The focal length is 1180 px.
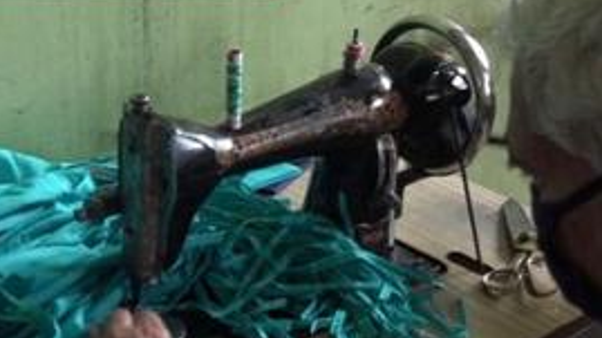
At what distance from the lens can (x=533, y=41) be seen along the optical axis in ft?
2.72

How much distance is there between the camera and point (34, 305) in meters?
1.12

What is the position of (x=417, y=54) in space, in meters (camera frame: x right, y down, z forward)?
(0.13, -0.12, 1.30)

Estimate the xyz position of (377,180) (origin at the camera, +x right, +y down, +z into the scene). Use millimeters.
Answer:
(83, 12, 1287)

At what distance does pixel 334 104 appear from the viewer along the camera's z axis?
1.24m

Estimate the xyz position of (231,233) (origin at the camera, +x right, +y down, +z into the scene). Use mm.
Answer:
(-75, 71, 1281)

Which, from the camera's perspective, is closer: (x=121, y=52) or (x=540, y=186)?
(x=540, y=186)

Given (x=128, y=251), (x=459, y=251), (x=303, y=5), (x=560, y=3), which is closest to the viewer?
(x=560, y=3)

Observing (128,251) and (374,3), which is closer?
(128,251)

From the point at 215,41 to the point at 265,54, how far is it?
0.09 m

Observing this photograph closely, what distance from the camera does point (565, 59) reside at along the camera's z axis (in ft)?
2.63

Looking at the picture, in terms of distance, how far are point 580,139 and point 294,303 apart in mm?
485

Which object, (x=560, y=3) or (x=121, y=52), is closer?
(x=560, y=3)

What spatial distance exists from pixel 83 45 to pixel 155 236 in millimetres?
429

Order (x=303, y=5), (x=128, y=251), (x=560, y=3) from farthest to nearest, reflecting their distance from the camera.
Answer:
1. (x=303, y=5)
2. (x=128, y=251)
3. (x=560, y=3)

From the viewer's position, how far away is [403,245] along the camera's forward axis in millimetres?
1420

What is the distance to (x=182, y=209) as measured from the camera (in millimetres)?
1136

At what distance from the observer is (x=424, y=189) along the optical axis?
157 cm

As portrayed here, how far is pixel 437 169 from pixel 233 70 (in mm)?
285

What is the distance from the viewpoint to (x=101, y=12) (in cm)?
147

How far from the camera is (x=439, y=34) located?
1.31 meters

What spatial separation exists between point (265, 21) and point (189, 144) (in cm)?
55

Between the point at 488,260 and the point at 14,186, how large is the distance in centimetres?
55
